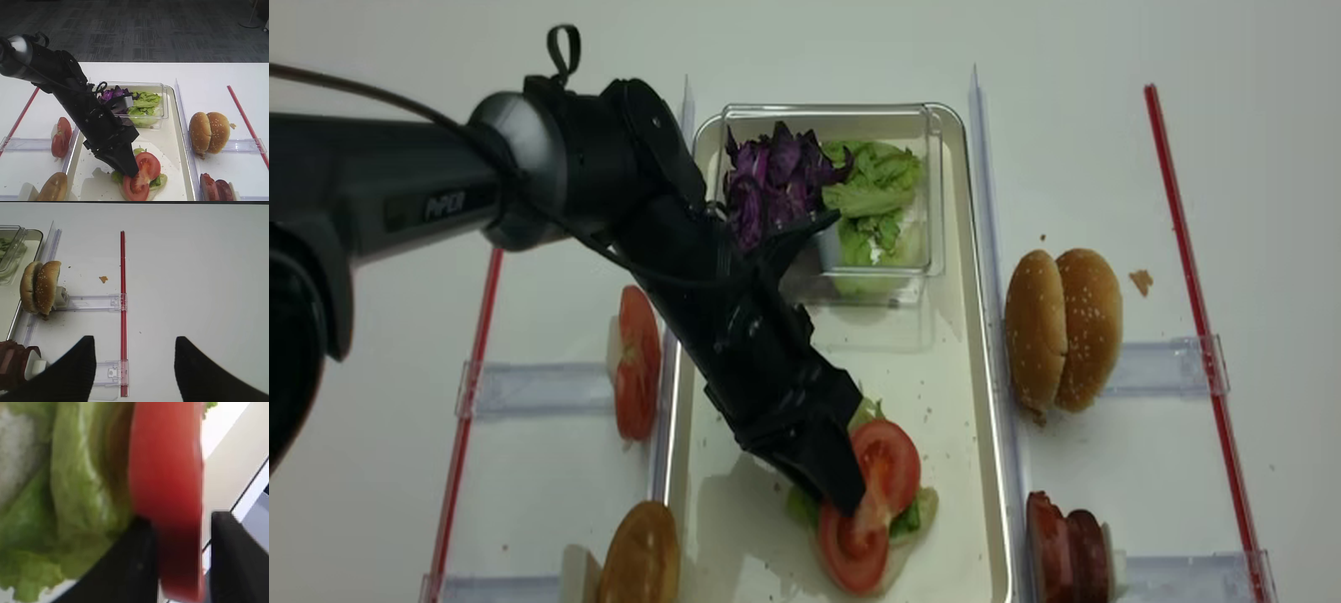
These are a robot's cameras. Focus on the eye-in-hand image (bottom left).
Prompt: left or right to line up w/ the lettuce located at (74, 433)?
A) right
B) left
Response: B) left

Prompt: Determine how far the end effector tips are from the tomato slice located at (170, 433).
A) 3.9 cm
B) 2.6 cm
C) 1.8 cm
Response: A) 3.9 cm

